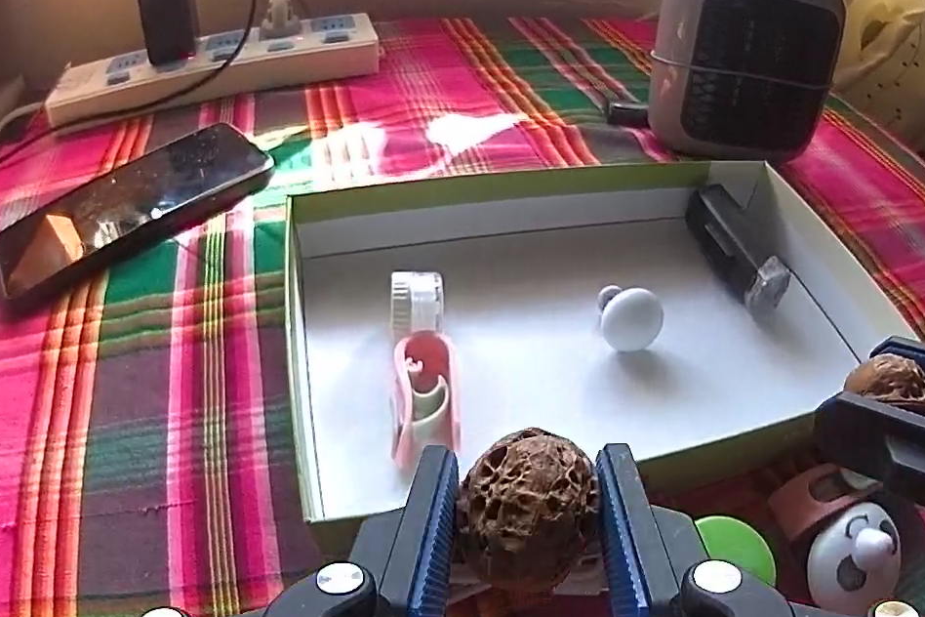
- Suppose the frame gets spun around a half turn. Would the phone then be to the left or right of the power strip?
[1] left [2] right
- 2
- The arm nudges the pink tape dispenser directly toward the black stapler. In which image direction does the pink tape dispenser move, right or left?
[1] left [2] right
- 2
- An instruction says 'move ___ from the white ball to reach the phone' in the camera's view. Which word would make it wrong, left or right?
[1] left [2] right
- 2
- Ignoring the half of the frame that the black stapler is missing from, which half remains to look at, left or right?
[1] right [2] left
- 1
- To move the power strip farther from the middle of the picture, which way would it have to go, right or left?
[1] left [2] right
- 1
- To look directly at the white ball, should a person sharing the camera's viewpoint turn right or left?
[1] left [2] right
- 2
